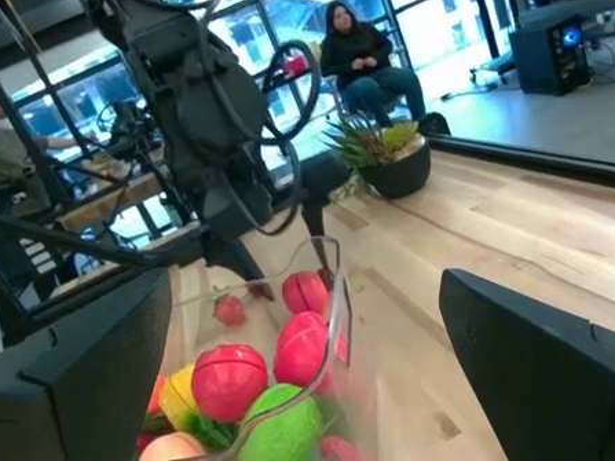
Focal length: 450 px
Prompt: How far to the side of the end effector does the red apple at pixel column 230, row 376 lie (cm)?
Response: 4.1 cm to the left

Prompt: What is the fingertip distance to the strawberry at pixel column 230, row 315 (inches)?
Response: 14.8 in

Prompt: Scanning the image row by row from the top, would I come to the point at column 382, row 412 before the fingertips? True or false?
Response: false

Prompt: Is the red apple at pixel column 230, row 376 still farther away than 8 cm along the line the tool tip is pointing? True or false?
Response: true

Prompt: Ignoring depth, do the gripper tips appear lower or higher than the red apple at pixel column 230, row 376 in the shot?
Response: higher

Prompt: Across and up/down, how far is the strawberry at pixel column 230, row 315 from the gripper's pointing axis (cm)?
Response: 5.8 cm to the left, then 21.0 cm down

